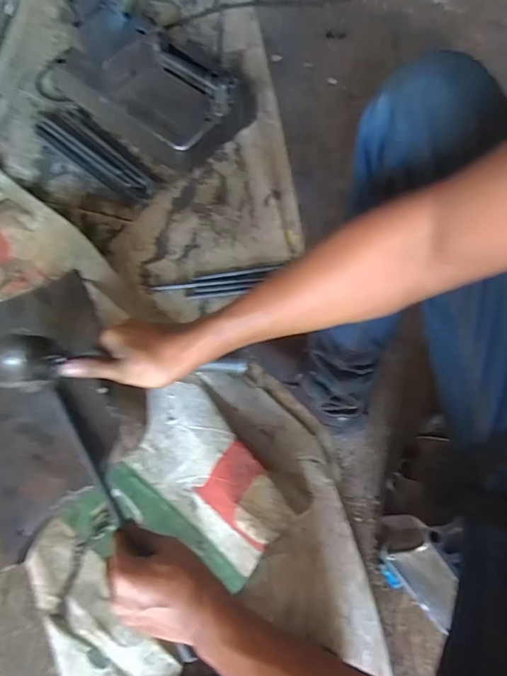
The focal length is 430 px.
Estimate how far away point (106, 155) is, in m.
0.965
